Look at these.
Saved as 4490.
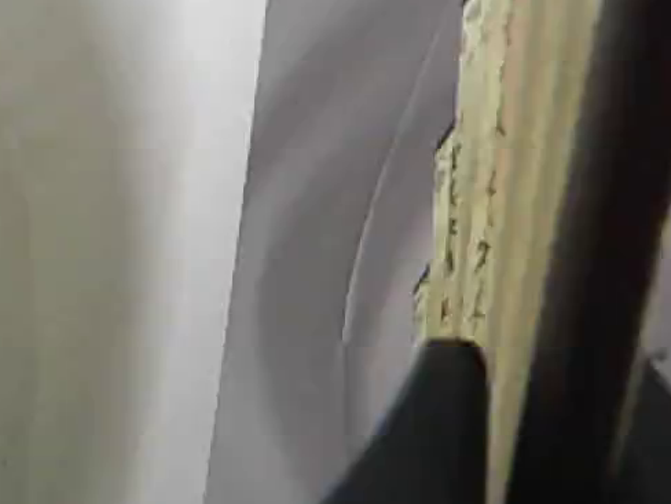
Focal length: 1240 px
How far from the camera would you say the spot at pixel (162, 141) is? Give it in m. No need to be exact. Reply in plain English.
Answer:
0.4 metres, roughly.
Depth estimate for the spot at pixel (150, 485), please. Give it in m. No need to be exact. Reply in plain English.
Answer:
That's 0.5 metres.
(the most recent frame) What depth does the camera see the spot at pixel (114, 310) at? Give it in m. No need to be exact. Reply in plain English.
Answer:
Around 0.4 metres.
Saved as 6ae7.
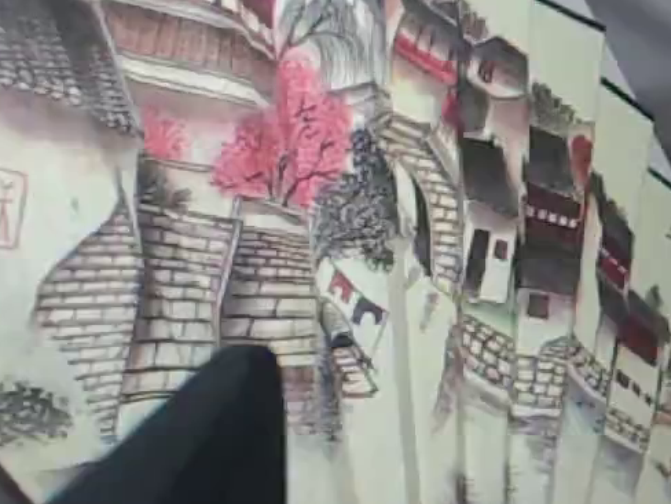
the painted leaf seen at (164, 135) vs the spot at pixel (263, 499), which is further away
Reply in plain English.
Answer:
The painted leaf seen at (164, 135) is farther.
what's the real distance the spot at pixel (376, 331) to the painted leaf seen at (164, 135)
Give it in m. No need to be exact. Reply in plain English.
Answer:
Around 0.1 metres, point to point.
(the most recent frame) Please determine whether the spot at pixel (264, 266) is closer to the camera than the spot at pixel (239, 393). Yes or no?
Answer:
No
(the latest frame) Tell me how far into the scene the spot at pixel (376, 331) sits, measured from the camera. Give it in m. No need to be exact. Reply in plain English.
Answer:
The camera is 0.3 metres from the spot at pixel (376, 331).
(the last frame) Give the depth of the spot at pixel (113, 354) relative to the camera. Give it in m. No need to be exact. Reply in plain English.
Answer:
About 0.3 metres.
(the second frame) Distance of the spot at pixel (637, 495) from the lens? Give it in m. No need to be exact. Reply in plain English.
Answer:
That's 0.5 metres.
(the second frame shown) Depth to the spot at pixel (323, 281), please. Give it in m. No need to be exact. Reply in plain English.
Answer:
The spot at pixel (323, 281) sits about 0.3 metres away.
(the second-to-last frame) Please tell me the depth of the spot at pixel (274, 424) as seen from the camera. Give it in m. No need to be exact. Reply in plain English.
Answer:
Roughly 1.7 metres from the viewpoint.
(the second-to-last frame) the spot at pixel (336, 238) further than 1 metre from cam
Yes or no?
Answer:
Yes
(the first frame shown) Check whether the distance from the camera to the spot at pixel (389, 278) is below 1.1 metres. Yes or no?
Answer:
No
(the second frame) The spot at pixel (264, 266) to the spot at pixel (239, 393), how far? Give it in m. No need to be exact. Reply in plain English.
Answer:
Approximately 0.2 metres.
